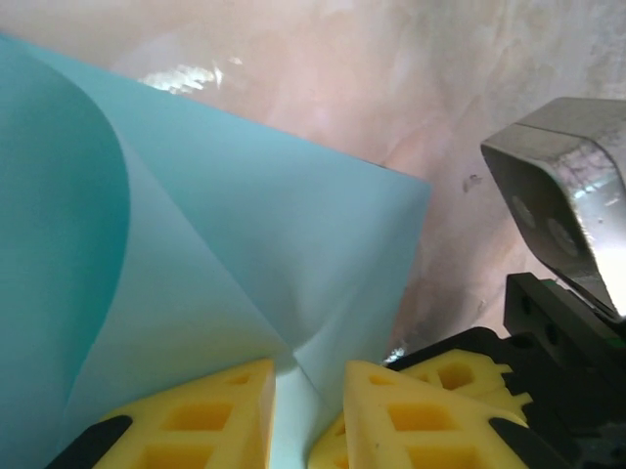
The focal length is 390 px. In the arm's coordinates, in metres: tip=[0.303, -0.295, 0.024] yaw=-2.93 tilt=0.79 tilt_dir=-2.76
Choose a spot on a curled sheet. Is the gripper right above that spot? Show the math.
Curled sheet: at (186, 241)
Where the gripper would land: (288, 363)
Offset right in the picture ≈ -0.024 m
Offset up in the picture ≈ 0.039 m
Picture right, in the arm's axes = (cos(yaw), sin(yaw)) = (cos(-2.93), sin(-2.93)) = (-0.978, -0.210)
Picture up, in the arm's axes = (-sin(yaw), cos(yaw)) = (0.210, -0.978)
Move = offset right · picture right + offset up · picture up = -0.024 · (-0.978, -0.210) + 0.039 · (0.210, -0.978) = (0.032, -0.033) m
Target = tip + move = (0.303, -0.295) + (0.032, -0.033) = (0.335, -0.328) m
Length of the move = √(0.032² + (-0.033)²) = 0.046 m
Lined up (within 0.02 m)? 0.046 ≥ 0.02, so no
